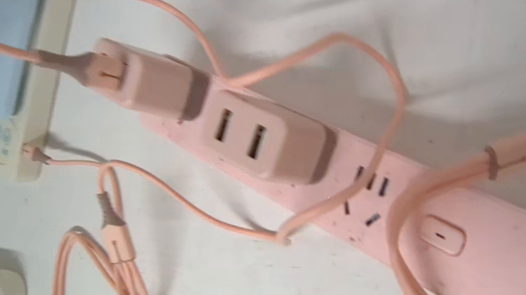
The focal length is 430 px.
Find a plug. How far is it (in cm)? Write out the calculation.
Pixel: (263, 138)
Edge pixels: (202, 113), (321, 163)
Span in the image = √((321 - 202)² + (163 - 113)²) = 129 px
Physical span ≈ 5.4 cm
Distance = focal length × physical span / span in the image = 430 × 5.4 / 129 = 18.0 cm
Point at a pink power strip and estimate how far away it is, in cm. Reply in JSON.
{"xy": [476, 244], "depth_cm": 17.0}
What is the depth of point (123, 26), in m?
0.32
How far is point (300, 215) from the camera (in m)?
0.21
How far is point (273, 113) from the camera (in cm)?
16.6
